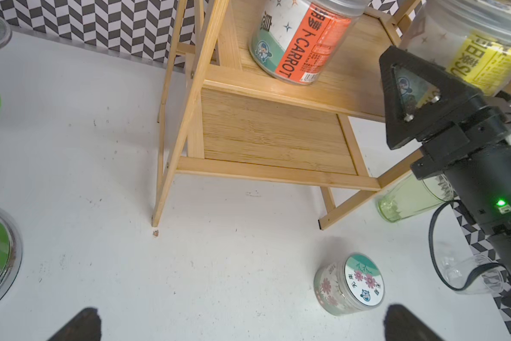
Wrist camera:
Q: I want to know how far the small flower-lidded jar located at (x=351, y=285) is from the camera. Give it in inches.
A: Estimated at 17.7 inches.
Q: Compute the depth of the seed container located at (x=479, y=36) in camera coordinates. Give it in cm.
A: Roughly 22.8 centimetres from the viewpoint.
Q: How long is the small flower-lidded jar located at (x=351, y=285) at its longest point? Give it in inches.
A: About 4.4 inches, I think.
